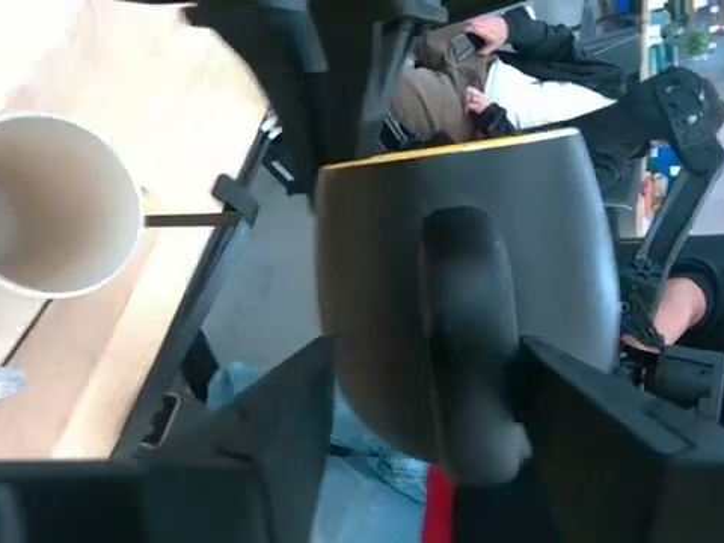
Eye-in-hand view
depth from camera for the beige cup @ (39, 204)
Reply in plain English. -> The depth at the beige cup @ (39, 204) is 29.0 cm.
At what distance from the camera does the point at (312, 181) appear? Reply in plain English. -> The point at (312, 181) appears at a camera distance of 17.6 cm.
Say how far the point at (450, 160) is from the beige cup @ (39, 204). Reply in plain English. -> The Euclidean distance from the point at (450, 160) to the beige cup @ (39, 204) measures 26.7 cm.
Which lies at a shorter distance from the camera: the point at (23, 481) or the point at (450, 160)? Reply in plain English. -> Comparing the point at (23, 481) with the point at (450, 160), the nearer to the camera is the point at (23, 481).
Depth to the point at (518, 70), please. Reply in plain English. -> The image puts the point at (518, 70) at a depth of 168.2 cm.
